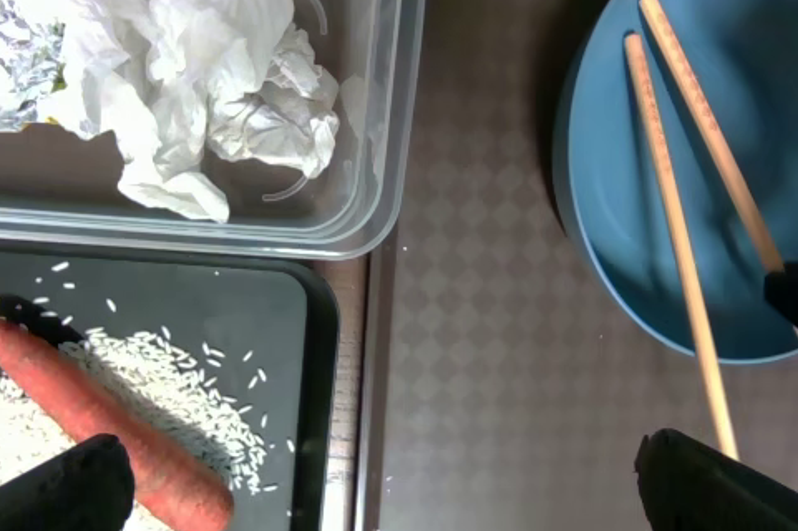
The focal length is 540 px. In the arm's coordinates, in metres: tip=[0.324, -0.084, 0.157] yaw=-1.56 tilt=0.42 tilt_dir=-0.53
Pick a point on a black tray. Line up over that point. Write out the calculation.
Black tray: pixel (241, 302)
Spot straight below the gripper: (300, 309)
Gap right in the image ~ -0.027 m
Gap up in the image ~ 0.003 m
Image right, in the arm's axes = (cos(yaw), sin(yaw)) = (cos(-1.56), sin(-1.56)) = (0.011, -1.000)
Image up, in the arm's axes = (-sin(yaw), cos(yaw)) = (1.000, 0.011)
Move = gap right * image right + gap up * image up = -0.027 * (0.011, -1.000) + 0.003 * (1.000, 0.011) = (0.003, 0.027) m
Target = tip + move = (0.324, -0.084) + (0.003, 0.027) = (0.327, -0.057) m
Length of the move = sqrt(0.003**2 + 0.027**2) = 0.027 m
Lined up already (within 0.02 m)? 0.027 >= 0.02, so no
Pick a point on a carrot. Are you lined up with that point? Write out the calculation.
Carrot: pixel (183, 493)
Spot straight below the gripper: (300, 309)
Gap right in the image ~ -0.052 m
Gap up in the image ~ -0.073 m
Image right, in the arm's axes = (cos(yaw), sin(yaw)) = (cos(-1.56), sin(-1.56)) = (0.011, -1.000)
Image up, in the arm's axes = (-sin(yaw), cos(yaw)) = (1.000, 0.011)
Move = gap right * image right + gap up * image up = -0.052 * (0.011, -1.000) + (-0.073) * (1.000, 0.011) = (-0.074, 0.051) m
Target = tip + move = (0.324, -0.084) + (-0.074, 0.051) = (0.250, -0.033) m
Length of the move = sqrt((-0.074)**2 + 0.051**2) = 0.090 m
Lined up (within 0.02 m)? 0.090 >= 0.02, so no
